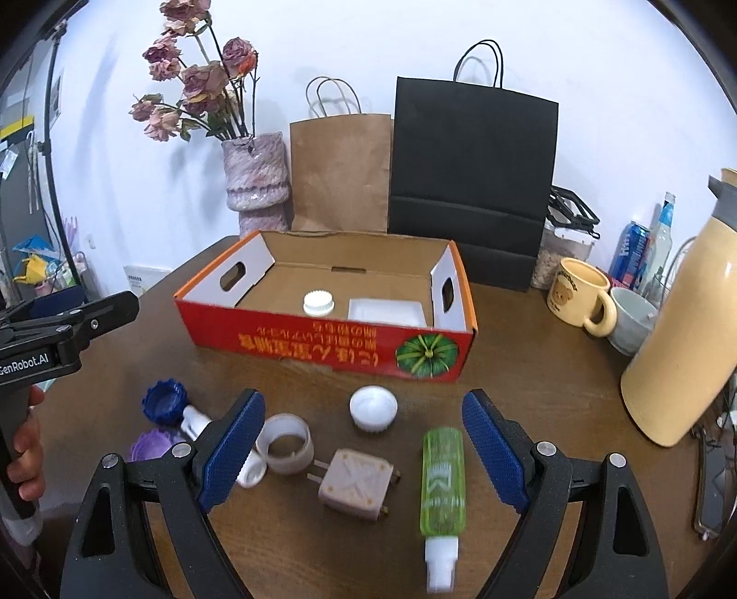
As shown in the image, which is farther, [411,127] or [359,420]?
[411,127]

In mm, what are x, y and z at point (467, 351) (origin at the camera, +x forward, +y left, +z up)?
(243, -93, -36)

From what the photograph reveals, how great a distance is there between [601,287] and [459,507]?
14.18 inches

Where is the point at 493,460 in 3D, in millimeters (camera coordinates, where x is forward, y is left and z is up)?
(72, -40, -46)

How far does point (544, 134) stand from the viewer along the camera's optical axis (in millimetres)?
285

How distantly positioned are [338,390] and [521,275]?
1.142ft

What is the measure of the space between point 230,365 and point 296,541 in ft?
0.665

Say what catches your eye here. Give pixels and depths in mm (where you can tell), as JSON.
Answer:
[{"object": "tape ring", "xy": [285, 442]}, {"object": "green spray bottle", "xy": [442, 479], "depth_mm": 163}, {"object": "cream thermos", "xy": [681, 331]}, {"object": "grey cup", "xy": [633, 320]}, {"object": "beige plug adapter", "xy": [357, 484], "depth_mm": 162}, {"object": "white cap", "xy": [373, 408], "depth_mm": 233}]

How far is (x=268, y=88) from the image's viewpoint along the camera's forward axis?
0.431 meters

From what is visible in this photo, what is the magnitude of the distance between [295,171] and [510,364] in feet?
1.629

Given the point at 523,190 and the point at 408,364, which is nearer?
the point at 408,364

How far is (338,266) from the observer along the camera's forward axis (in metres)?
0.467

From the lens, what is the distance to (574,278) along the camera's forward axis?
12.73 inches

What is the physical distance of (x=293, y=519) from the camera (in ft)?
0.530

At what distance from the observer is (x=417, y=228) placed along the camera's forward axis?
0.429 metres

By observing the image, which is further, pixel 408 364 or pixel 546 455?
pixel 408 364

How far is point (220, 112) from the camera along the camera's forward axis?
0.347m

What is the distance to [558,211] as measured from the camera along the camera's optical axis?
1.150 ft
